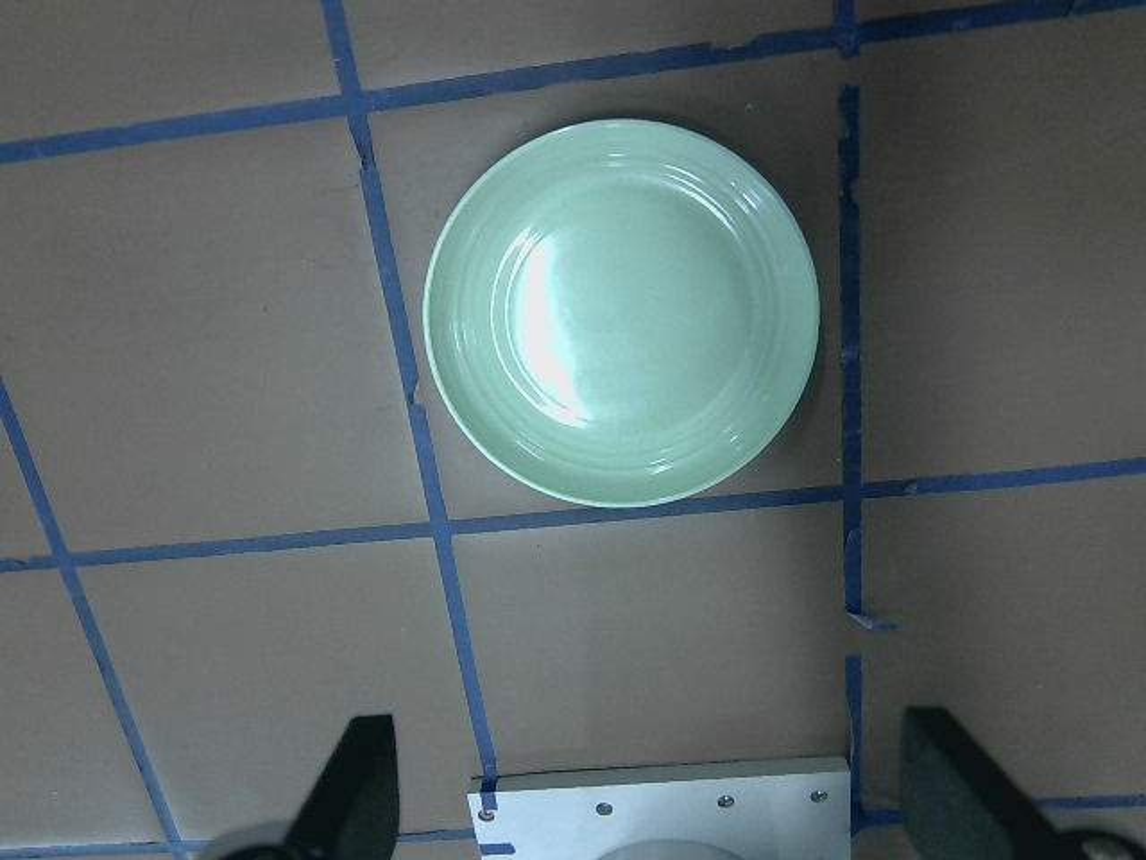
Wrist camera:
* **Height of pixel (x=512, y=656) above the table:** 0.0 cm
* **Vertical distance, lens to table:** 43.2 cm
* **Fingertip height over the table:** 30.3 cm
